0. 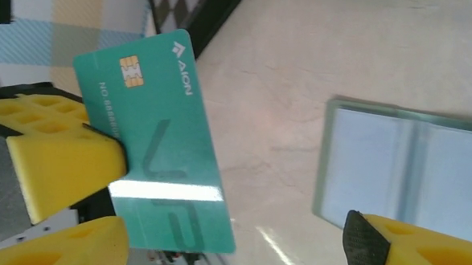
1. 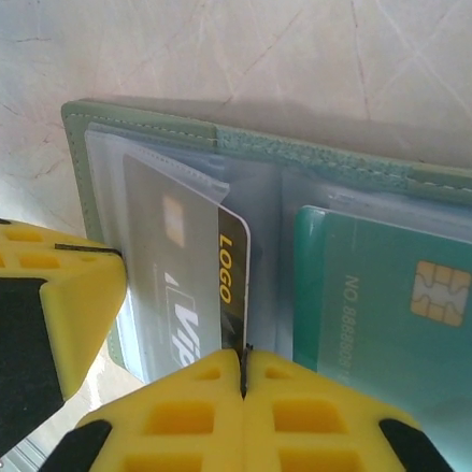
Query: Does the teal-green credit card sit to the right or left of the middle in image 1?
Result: Right.
